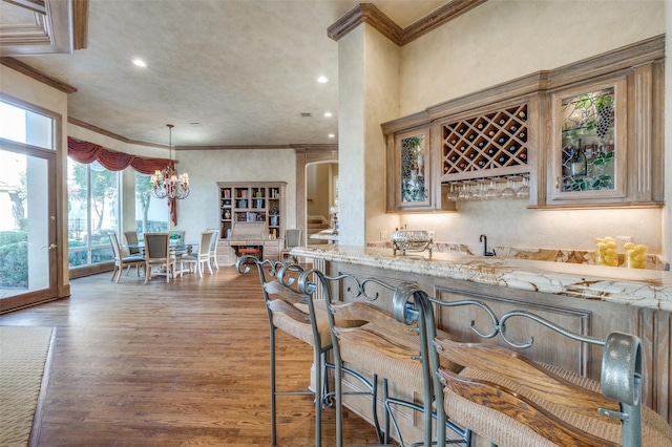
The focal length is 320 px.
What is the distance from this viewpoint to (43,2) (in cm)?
277

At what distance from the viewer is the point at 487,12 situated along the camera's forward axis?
296 centimetres

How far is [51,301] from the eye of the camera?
4.77 m

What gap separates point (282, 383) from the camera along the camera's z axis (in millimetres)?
2449

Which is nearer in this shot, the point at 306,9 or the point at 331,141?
the point at 306,9

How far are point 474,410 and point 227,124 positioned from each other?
23.6 feet

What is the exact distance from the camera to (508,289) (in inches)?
51.5

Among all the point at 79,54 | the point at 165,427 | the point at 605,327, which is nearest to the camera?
the point at 605,327

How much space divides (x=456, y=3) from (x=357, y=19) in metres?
0.94

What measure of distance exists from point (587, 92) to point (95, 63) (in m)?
5.49

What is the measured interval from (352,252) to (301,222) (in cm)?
683

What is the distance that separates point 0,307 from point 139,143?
5.21 m

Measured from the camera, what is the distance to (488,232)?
317 cm

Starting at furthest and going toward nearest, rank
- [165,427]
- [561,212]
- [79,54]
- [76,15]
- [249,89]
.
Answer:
[249,89] > [79,54] > [76,15] > [561,212] > [165,427]

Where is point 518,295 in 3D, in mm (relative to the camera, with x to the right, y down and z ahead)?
(726, 287, 1277)

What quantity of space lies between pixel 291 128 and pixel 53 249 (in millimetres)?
4782

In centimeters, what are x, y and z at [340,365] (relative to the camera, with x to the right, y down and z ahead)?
(2, 60, 134)

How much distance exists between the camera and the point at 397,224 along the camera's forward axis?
141 inches

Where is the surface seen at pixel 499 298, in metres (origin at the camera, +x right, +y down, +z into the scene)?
(0.68, 0.31, 1.33)

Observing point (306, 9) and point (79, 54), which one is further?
point (79, 54)

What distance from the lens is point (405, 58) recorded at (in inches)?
141

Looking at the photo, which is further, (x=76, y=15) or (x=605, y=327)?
(x=76, y=15)

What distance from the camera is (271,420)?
6.15 feet
